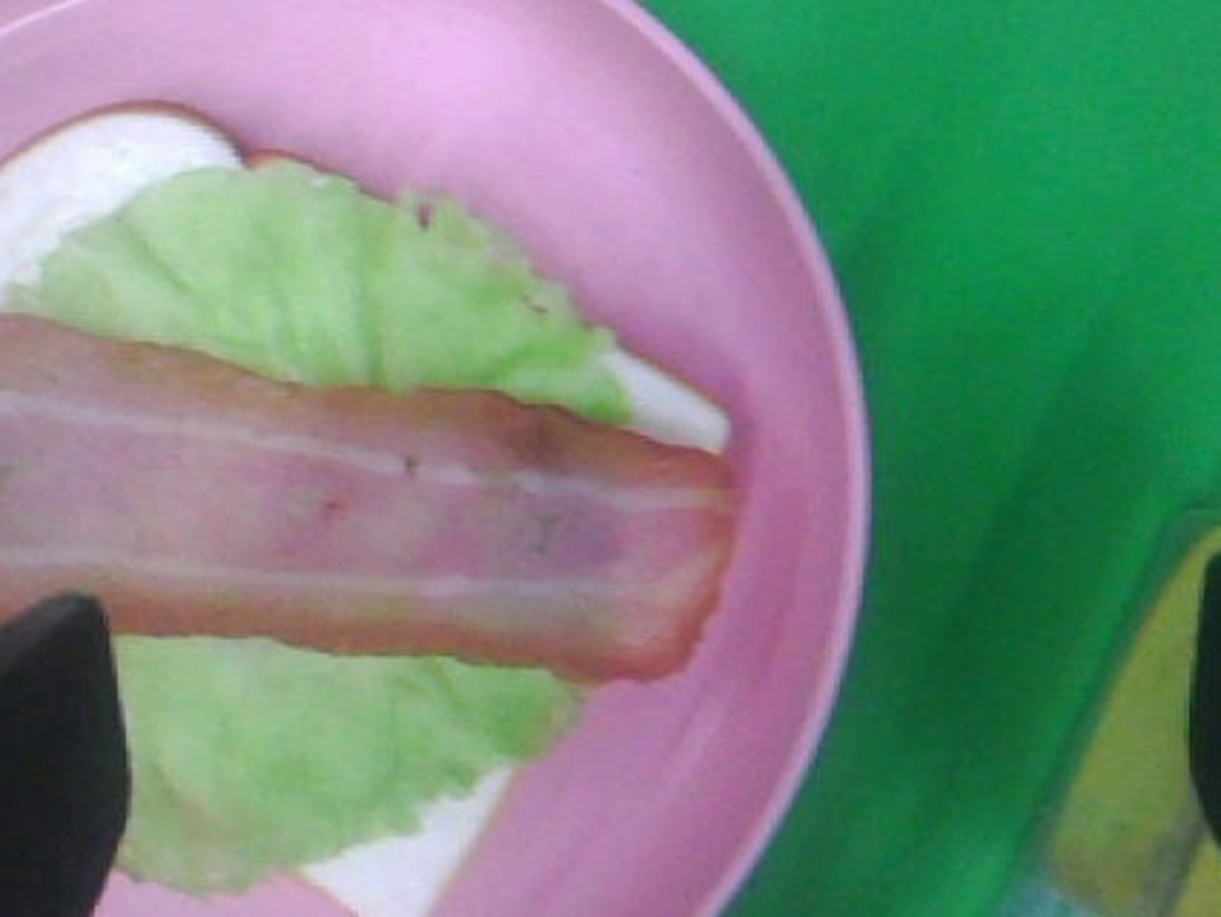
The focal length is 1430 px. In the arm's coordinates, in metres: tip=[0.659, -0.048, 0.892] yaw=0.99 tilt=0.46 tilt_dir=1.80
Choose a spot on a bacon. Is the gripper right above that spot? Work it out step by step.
Bacon: at (222, 500)
Going straight down, the gripper lands at: (379, 467)
Offset right in the picture ≈ -0.025 m
Offset up in the picture ≈ -0.004 m
Picture right, in the arm's axes = (cos(yaw), sin(yaw)) = (cos(0.99), sin(0.99)) = (0.549, 0.836)
Picture up, in the arm's axes = (-sin(yaw), cos(yaw)) = (-0.836, 0.549)
Move = offset right × picture right + offset up × picture up = -0.025 × (0.549, 0.836) + (-0.004) × (-0.836, 0.549) = (-0.010, -0.023) m
Goal = tip + move = (0.659, -0.048) + (-0.010, -0.023) = (0.649, -0.071) m
Length of the move = √((-0.010)² + (-0.023)²) = 0.025 m
Lined up (within 0.02 m)? 0.025 ≥ 0.02, so no
